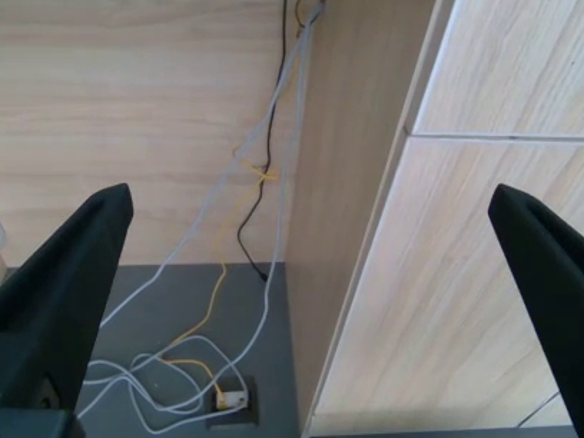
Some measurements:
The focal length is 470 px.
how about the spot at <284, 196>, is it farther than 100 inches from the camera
Nope

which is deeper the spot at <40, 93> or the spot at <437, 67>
The spot at <40, 93> is the farther one.

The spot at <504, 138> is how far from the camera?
Its depth is about 16.2 inches.

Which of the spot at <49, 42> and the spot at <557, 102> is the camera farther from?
The spot at <49, 42>.

